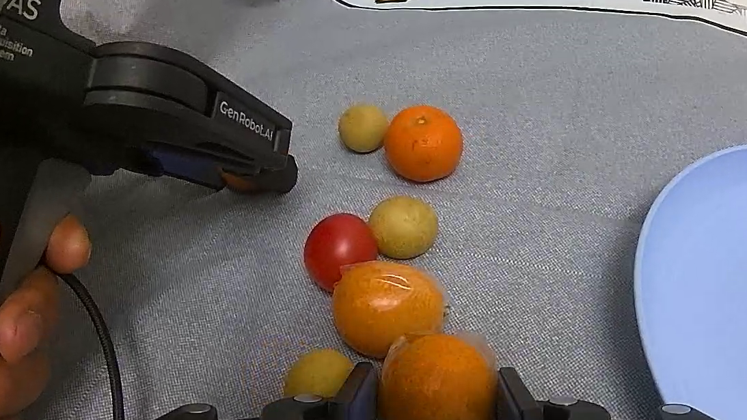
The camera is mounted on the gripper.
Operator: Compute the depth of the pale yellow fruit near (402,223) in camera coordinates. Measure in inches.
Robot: 8.2 in, roughly.
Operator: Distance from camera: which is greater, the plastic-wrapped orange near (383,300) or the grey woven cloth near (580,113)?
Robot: The grey woven cloth is farther.
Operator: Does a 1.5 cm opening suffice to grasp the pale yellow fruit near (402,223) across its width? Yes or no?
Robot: no
